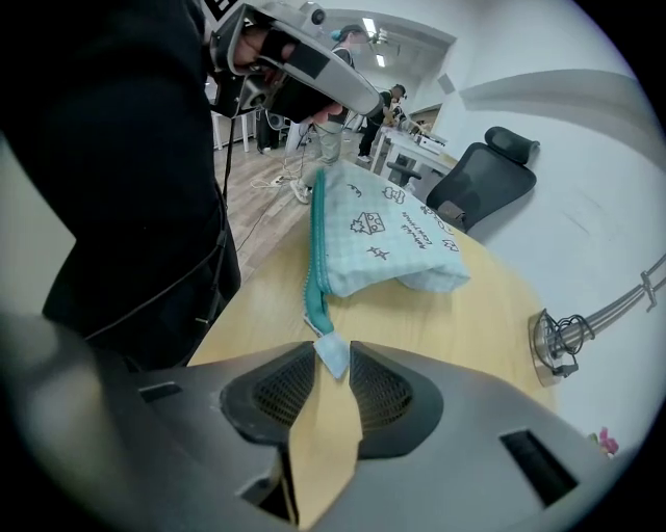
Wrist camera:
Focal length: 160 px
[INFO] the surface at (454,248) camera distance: 12.1 cm
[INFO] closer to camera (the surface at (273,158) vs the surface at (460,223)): The surface at (460,223)
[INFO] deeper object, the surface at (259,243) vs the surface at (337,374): The surface at (259,243)
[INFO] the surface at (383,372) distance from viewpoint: 6.7 cm
